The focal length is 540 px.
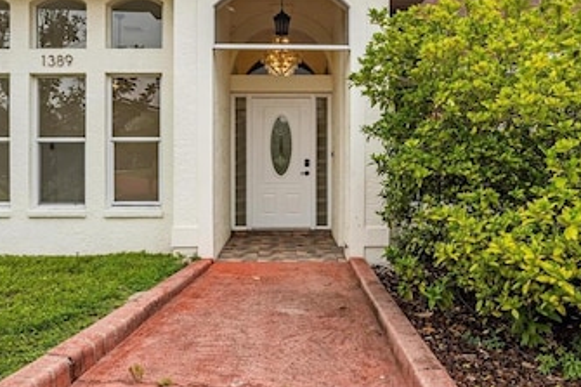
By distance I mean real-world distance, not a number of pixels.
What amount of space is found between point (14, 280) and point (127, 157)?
2.47 metres

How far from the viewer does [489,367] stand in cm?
398

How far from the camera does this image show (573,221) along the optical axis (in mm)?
3214

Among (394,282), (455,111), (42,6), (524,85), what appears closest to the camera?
(524,85)

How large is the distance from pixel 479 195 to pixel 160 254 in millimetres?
5001

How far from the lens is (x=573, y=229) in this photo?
10.4ft

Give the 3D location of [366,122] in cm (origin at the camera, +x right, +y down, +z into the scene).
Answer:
(102, -96, 718)

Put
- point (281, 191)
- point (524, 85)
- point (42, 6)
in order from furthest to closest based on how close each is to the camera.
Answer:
point (281, 191) → point (42, 6) → point (524, 85)

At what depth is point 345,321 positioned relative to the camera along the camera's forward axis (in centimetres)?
519

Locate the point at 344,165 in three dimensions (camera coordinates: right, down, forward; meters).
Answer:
(0.78, -0.42, 7.90)

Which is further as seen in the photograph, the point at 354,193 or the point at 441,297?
the point at 354,193

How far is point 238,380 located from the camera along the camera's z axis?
3.92 meters

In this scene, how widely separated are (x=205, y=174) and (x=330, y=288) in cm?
235

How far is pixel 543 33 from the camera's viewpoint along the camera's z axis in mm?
4538

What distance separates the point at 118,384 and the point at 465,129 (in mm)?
3386

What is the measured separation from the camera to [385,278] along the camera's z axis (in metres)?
6.75

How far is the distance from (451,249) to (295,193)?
624cm

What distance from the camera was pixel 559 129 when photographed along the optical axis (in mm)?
3778

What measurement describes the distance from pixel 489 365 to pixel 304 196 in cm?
642

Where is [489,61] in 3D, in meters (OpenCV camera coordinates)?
(1.56, -1.04, 4.19)

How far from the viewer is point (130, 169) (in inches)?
318

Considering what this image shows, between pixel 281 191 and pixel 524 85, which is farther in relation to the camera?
pixel 281 191

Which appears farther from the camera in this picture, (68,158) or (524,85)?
(68,158)
